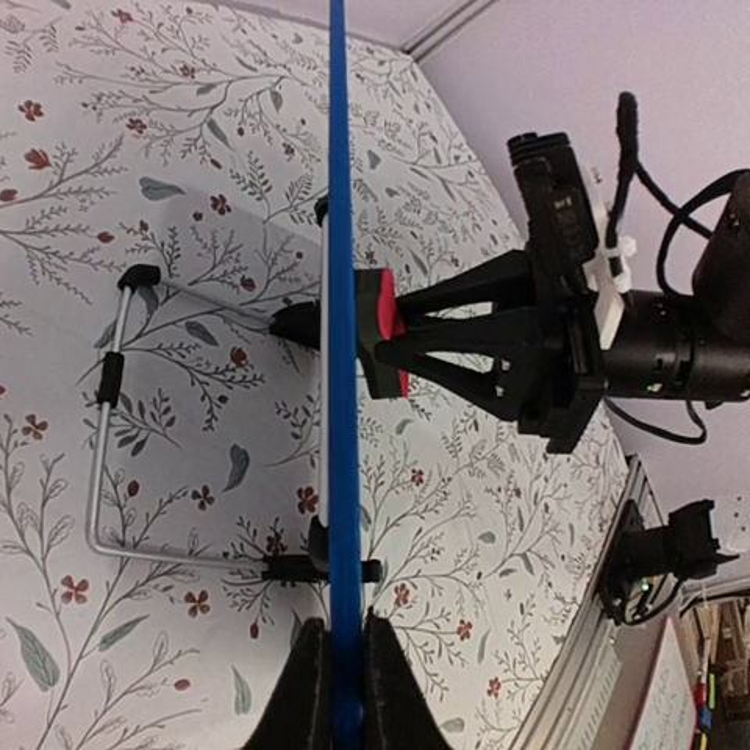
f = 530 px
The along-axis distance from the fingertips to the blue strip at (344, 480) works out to 17 mm.
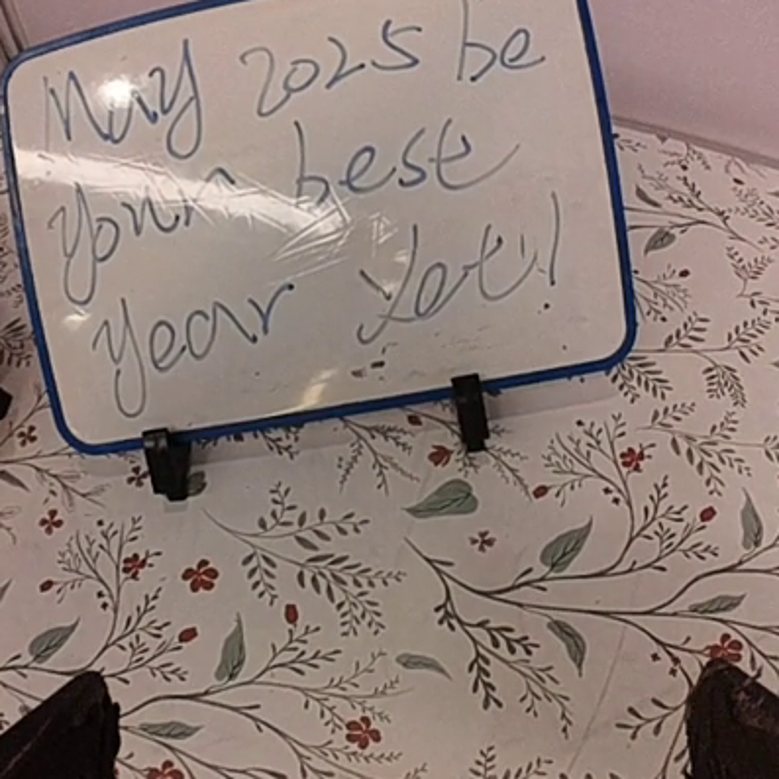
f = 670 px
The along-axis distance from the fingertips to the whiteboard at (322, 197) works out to 243 mm.
